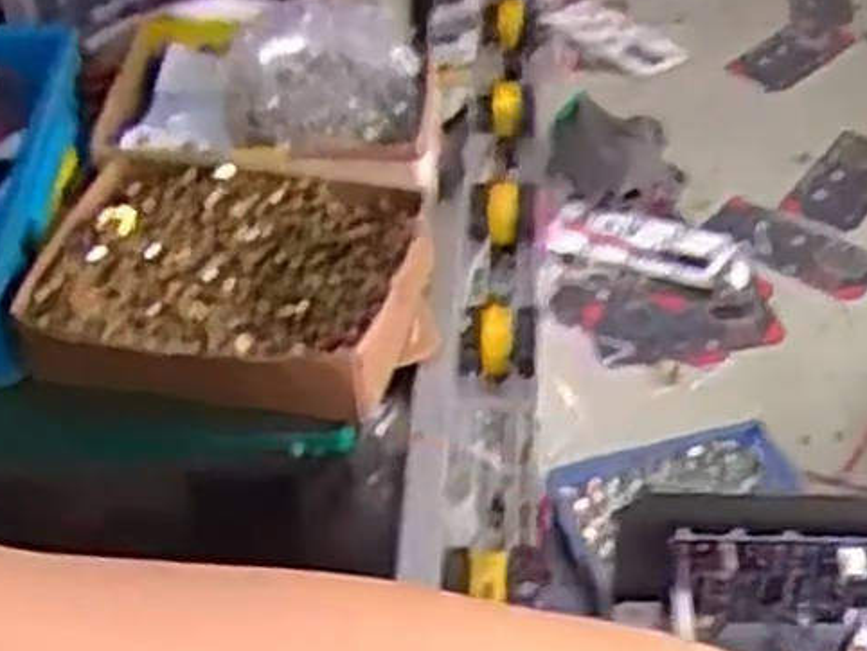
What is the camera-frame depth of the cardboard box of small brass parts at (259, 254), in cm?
81.1
